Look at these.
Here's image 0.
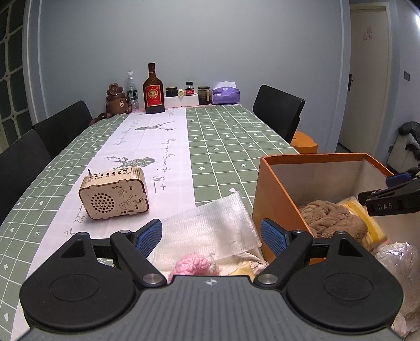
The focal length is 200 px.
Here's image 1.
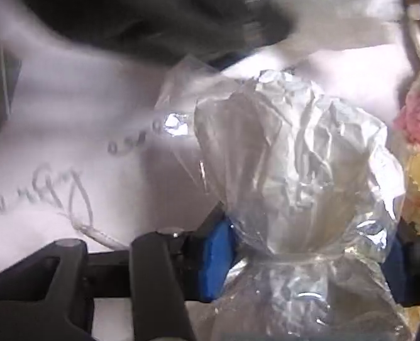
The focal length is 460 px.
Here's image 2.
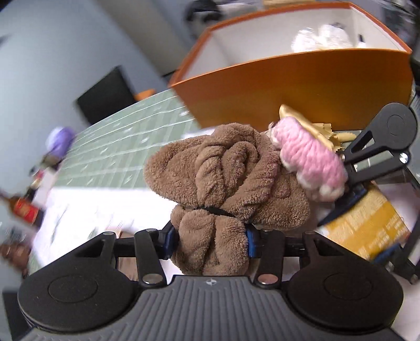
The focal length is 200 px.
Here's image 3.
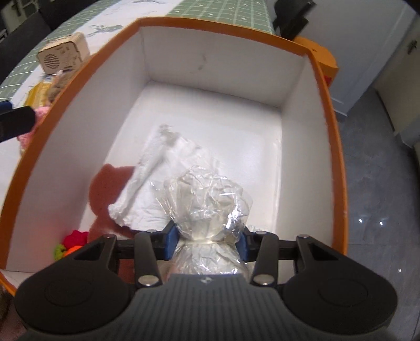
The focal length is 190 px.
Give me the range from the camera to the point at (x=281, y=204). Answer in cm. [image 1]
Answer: approx. 11.8 centimeters
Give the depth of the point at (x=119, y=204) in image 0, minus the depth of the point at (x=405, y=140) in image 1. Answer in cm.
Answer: 12.3 centimeters
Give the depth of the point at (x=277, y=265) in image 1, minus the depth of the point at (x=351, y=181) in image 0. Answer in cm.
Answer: -17.8 centimeters
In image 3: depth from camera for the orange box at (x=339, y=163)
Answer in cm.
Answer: approx. 11.0 centimeters
